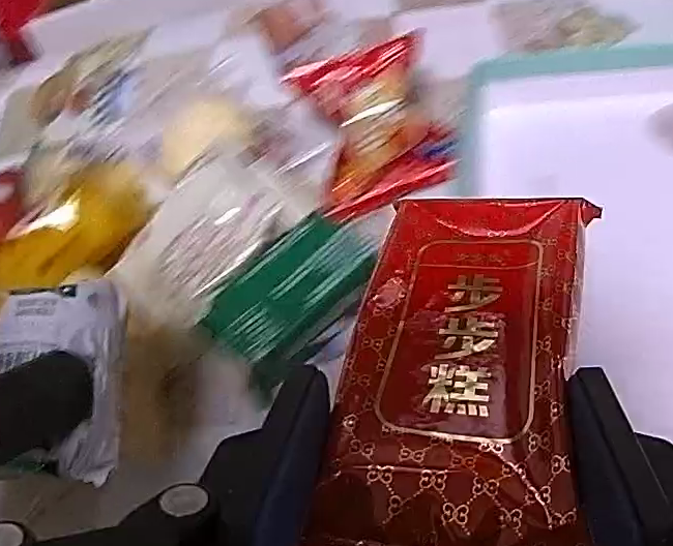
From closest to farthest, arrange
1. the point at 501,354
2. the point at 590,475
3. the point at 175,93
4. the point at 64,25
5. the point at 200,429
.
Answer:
the point at 590,475, the point at 501,354, the point at 200,429, the point at 175,93, the point at 64,25

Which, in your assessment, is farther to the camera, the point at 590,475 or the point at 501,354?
the point at 501,354

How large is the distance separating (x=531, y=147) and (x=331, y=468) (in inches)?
8.65

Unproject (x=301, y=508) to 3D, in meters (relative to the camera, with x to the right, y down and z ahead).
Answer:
(-0.007, 0.040, 0.103)

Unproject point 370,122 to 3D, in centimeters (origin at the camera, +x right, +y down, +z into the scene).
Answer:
(1.4, -6.6, 27.5)

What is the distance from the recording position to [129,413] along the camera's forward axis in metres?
0.231

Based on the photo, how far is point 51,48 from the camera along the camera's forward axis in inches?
19.59

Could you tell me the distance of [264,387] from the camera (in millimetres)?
242

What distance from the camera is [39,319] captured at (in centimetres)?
16.1

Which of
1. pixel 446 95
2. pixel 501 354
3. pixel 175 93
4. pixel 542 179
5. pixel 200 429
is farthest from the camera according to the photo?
pixel 175 93

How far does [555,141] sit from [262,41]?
0.207 metres

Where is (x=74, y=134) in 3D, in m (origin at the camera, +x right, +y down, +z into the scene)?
(-0.182, -0.089, 0.404)

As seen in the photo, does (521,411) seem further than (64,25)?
No

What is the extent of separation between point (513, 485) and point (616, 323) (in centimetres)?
14.2

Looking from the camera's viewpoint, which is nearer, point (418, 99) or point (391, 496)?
point (391, 496)

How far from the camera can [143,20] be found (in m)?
0.470

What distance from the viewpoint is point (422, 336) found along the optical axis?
13.4 centimetres

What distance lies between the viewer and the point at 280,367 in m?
0.239

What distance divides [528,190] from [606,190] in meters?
0.035

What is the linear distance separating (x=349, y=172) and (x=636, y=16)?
0.680 feet

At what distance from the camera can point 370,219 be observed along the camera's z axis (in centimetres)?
29.5

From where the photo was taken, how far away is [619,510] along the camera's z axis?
0.081 m

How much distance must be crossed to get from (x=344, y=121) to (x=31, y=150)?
25.8 centimetres
